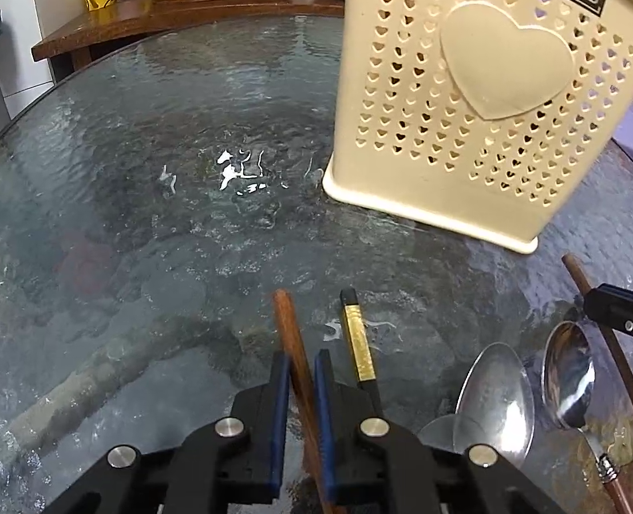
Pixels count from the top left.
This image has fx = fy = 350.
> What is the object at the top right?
It is a cream plastic holder with heart-shaped holes.
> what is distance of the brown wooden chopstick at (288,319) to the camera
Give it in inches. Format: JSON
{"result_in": 5.5}
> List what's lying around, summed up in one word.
Utensils
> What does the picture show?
A gripper reaches over a textured glass table with chopsticks, spoons and a cream holder with heart-shaped holes.
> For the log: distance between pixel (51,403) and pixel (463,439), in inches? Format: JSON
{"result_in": 6.6}
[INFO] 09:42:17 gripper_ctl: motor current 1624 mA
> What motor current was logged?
1624 mA
